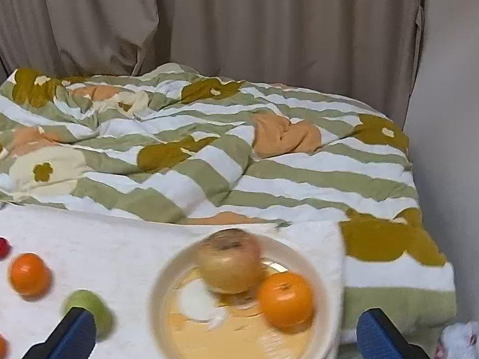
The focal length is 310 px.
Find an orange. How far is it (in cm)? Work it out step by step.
Location: (284, 295)
Edge pixels: (260, 309), (312, 292)
Span in pixels = √((312 − 260)² + (309 − 292)²) = 55 px
Physical span ≈ 5.4 cm
Distance = focal length × physical span ÷ span in pixels = 310 × 5.4 ÷ 55 = 30.4 cm
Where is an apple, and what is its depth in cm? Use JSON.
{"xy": [84, 299], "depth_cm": 30.0}
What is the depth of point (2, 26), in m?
1.10
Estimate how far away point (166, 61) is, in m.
1.32
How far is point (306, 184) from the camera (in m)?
0.77
